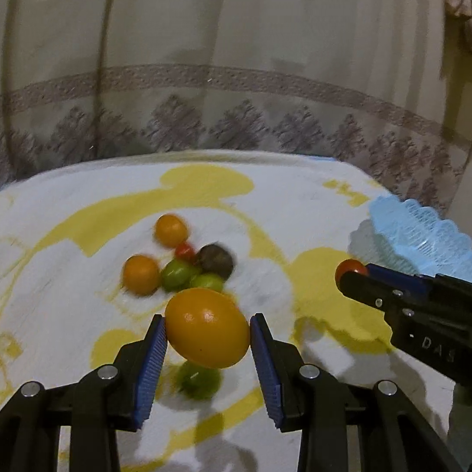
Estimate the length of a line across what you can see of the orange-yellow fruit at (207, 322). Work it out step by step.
True span ≈ 3.6 cm
Edges: (207, 288), (207, 367)
Span in the image = 367 − 288 = 79 px
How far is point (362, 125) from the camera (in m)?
0.58
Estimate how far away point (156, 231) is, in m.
0.30
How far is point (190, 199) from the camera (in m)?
0.38
